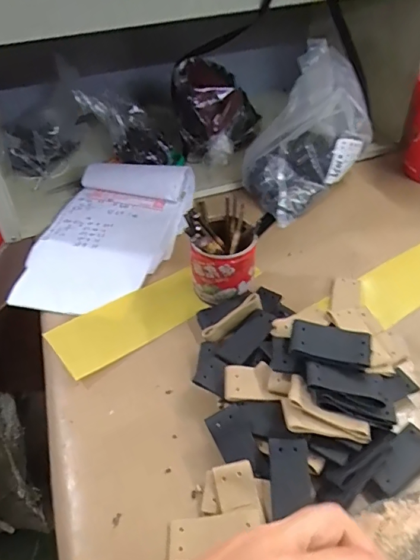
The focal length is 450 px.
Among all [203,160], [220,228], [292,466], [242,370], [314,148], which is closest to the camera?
[292,466]

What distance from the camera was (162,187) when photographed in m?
0.542

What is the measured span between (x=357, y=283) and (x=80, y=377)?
0.935 feet

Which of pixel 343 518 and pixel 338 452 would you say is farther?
pixel 338 452

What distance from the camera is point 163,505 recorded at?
313 millimetres

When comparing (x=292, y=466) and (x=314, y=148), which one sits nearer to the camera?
(x=292, y=466)

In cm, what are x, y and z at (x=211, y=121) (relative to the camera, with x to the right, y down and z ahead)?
(0.2, -20.2, 56.8)

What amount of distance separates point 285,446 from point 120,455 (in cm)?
12.6

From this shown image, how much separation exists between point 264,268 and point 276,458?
0.690 feet

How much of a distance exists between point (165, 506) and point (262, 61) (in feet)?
2.271

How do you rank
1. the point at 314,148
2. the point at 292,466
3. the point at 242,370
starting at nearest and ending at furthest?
1. the point at 292,466
2. the point at 242,370
3. the point at 314,148

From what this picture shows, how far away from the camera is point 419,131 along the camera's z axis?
546 mm

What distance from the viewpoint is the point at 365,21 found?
61.3 cm

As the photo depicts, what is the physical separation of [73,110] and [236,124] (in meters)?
0.240

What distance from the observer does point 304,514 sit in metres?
0.227

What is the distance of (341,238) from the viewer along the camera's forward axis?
51.3 centimetres

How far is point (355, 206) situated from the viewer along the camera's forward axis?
552mm

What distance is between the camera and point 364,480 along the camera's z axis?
0.307 metres

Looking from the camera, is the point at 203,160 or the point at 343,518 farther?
the point at 203,160

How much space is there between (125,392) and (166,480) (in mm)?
85

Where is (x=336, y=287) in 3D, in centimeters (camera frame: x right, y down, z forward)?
(12.8, 0.8, 45.4)

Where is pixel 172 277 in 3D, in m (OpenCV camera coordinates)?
(-0.040, -0.002, 0.476)

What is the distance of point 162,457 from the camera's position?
34.0cm
